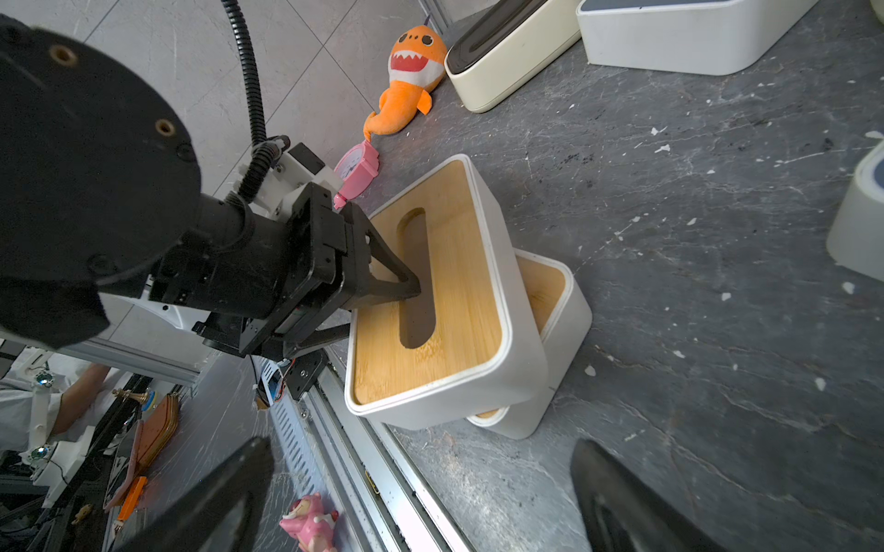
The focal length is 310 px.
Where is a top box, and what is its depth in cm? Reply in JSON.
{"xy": [459, 286], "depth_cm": 19.4}
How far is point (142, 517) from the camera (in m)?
0.541
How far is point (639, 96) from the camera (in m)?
0.325
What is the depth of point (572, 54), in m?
0.422
